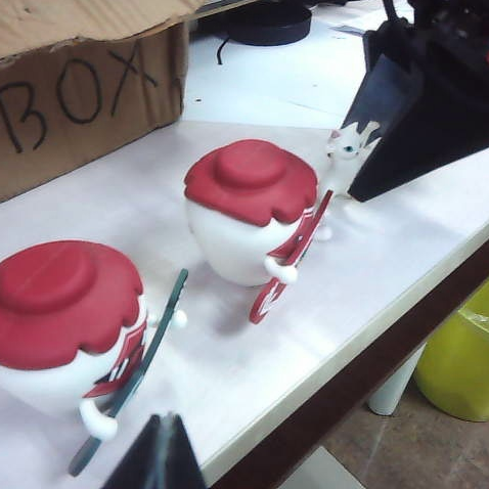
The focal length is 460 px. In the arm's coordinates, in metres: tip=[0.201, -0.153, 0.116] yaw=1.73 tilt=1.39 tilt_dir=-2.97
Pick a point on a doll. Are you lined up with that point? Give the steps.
Doll: at (350, 152)
Spot straight below the gripper: below the picture
Error right in the picture: about 0.087 m
Error up in the picture: about 0.203 m
Picture right, in the arm's axes = (cos(yaw), sin(yaw)) = (cos(1.73), sin(1.73)) = (-0.159, 0.987)
Picture up, in the arm's axes = (-sin(yaw), cos(yaw)) = (-0.987, -0.159)
Move = error right * picture right + error up * picture up = 0.087 * (-0.159, 0.987) + 0.203 * (-0.987, -0.159) = (-0.214, 0.054) m
Target = tip + move = (0.201, -0.153) + (-0.214, 0.054) = (-0.013, -0.099) m
Distance to move = sqrt((-0.214)^2 + 0.054^2) = 0.221 m
Lined up (within 0.02 m)? 0.221 >= 0.02, so no
